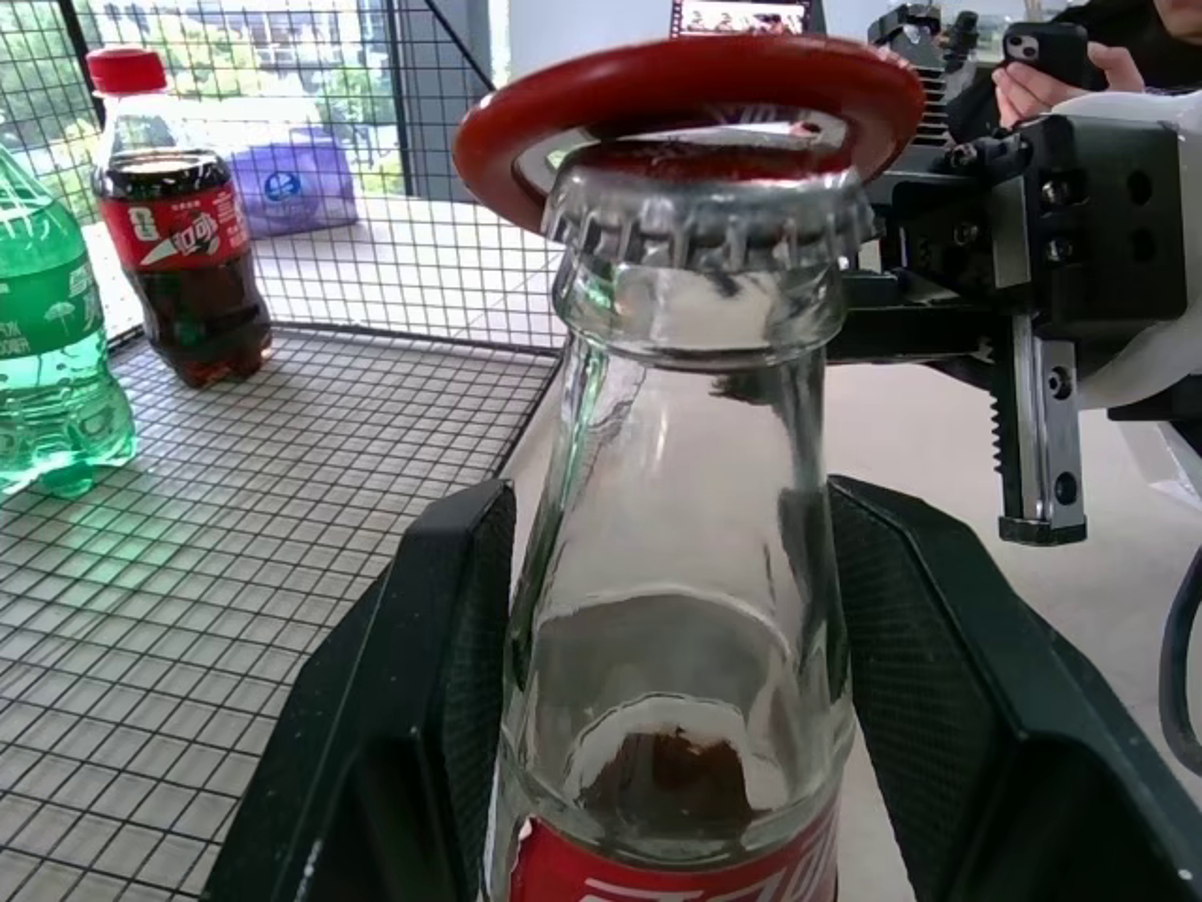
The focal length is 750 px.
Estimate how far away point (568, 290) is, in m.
0.080
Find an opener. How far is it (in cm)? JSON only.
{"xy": [688, 96], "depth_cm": 6.0}
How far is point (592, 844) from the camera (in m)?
0.084
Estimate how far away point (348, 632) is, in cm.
6.8
